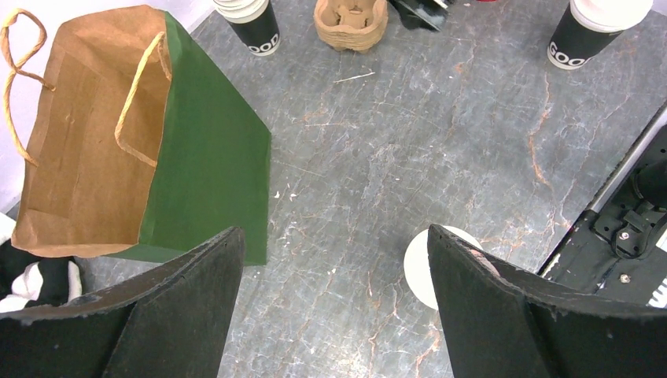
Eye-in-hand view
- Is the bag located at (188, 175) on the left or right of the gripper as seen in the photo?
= left
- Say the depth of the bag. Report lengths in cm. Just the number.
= 30.3
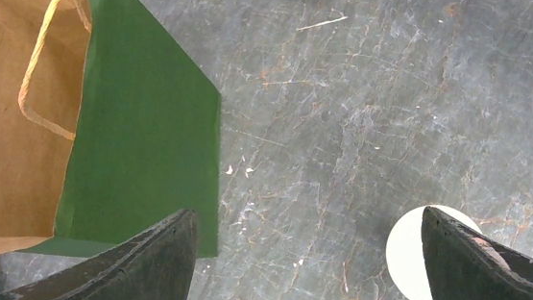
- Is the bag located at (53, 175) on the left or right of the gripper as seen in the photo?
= left
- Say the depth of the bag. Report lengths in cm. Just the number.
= 38.8
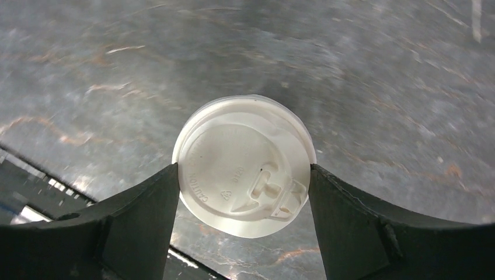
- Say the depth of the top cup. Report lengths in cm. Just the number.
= 14.0
